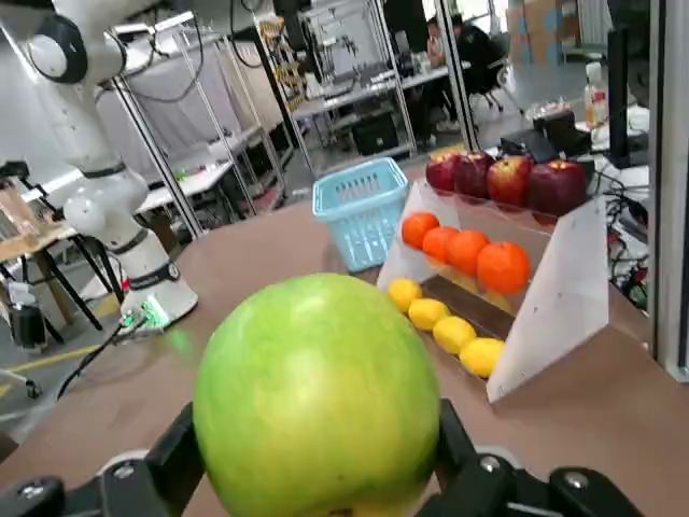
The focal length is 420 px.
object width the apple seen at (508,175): 6.2 centimetres
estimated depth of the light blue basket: 91.4 centimetres
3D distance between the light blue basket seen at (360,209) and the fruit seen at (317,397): 82.4 centimetres
